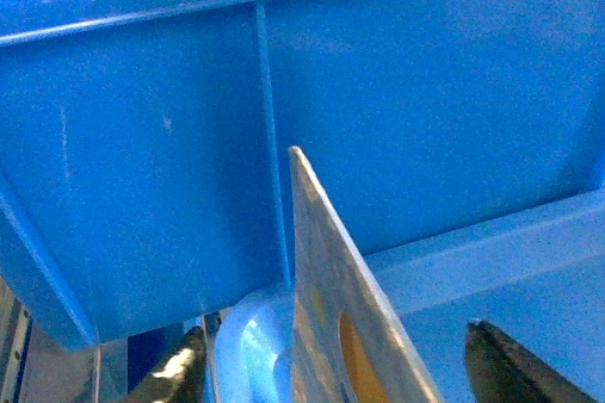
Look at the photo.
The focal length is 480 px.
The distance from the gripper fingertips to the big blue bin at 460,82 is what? It measures 14.9 centimetres.
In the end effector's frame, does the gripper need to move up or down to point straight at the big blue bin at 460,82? The gripper should go up.
